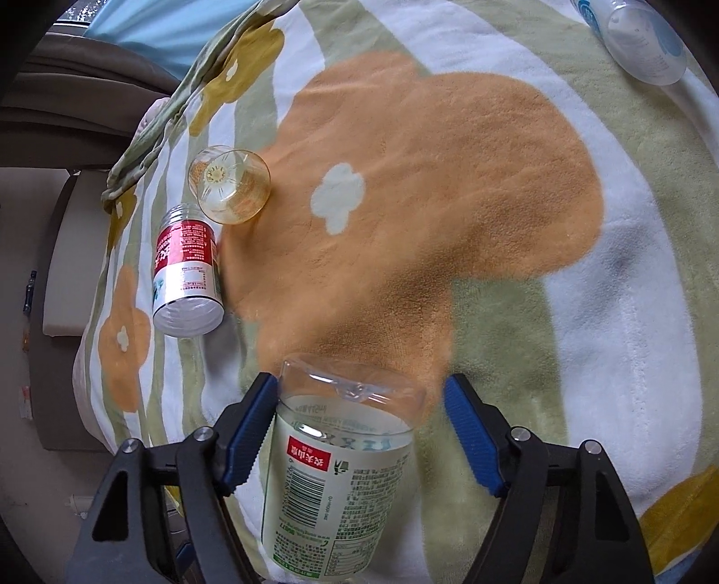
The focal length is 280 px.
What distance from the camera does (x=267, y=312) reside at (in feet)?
0.609

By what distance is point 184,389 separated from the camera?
0.857 feet

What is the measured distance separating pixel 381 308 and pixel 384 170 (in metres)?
0.073

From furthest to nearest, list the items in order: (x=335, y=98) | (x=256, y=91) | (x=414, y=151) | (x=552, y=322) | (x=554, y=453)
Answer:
(x=256, y=91)
(x=335, y=98)
(x=414, y=151)
(x=552, y=322)
(x=554, y=453)

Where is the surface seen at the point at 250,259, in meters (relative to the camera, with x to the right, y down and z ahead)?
(-0.085, -0.037, 0.203)

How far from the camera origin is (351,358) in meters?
0.140

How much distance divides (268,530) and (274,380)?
0.074 meters

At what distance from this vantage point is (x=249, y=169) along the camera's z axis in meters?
0.175

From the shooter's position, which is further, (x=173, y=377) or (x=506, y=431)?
(x=173, y=377)

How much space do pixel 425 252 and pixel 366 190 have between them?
0.053 metres

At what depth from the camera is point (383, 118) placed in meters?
0.138

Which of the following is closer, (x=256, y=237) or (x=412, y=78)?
(x=412, y=78)

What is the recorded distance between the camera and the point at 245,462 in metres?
0.072

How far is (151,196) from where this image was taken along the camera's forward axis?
405 millimetres

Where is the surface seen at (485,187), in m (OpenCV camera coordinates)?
(0.054, -0.052, 0.102)

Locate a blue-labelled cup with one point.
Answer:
(642, 40)

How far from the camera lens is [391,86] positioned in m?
0.136

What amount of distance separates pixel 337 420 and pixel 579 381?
0.092m
